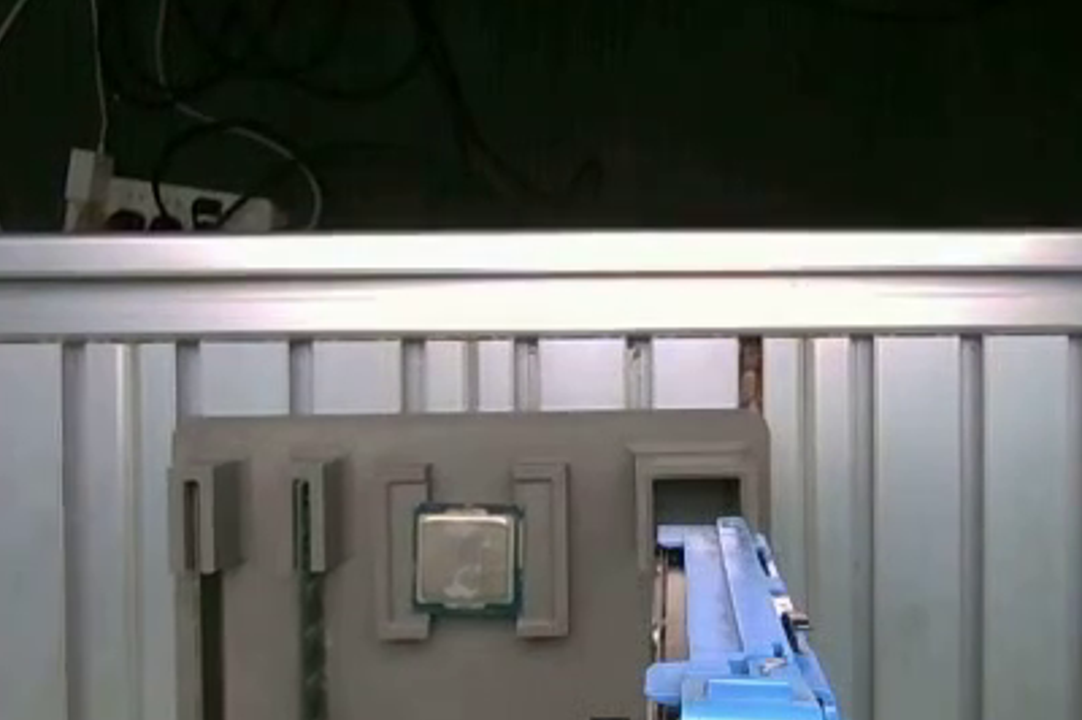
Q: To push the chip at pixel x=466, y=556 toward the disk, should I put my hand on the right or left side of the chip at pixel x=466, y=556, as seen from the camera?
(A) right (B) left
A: (B) left
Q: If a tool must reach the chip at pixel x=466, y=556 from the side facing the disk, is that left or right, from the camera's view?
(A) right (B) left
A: (A) right
